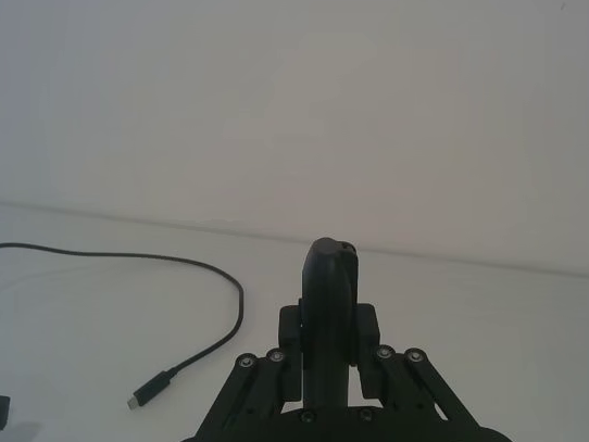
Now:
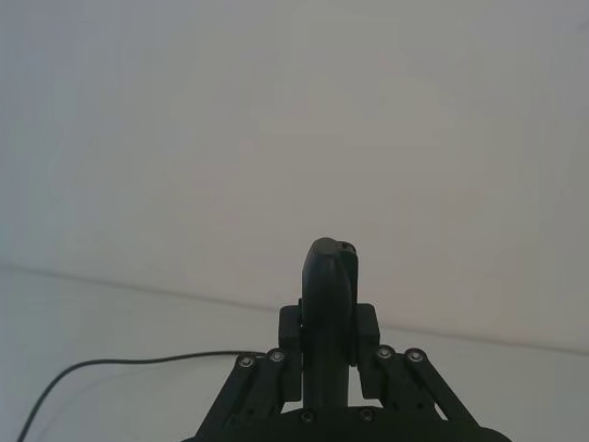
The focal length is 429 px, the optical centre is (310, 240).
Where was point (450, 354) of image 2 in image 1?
[372, 262]
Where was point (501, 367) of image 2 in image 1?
[418, 272]
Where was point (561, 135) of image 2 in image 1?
[481, 41]
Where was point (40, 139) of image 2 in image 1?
out of view
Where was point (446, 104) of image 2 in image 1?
[372, 6]
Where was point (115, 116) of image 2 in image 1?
[28, 13]
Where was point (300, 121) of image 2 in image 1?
[226, 22]
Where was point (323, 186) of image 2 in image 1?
[251, 94]
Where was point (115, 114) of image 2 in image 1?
[28, 10]
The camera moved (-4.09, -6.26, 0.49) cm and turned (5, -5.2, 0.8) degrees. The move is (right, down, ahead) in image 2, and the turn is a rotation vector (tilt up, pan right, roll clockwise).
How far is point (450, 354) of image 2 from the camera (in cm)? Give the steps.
Same point in image 1: (372, 262)
Lens distortion: small
Without the rotation = (372, 262) rotated by (-5, 5.2, -0.8) degrees = (414, 299)
Shift in y = 299 - 354 = -55 px
Pixels from centre = 299 - 240 = 59 px
Depth = (focal length · move down - pixels from centre · move ahead) / shift = (429 · (-6.26) - 59 · 0.49) / (-55) = (-2685.54 - 28.91) / (-55) = -2714.45 / (-55) = 49.4 cm
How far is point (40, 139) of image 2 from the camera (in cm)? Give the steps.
Same point in image 1: out of view, so can't triangulate
Depth by eye ≈ 62.4 cm
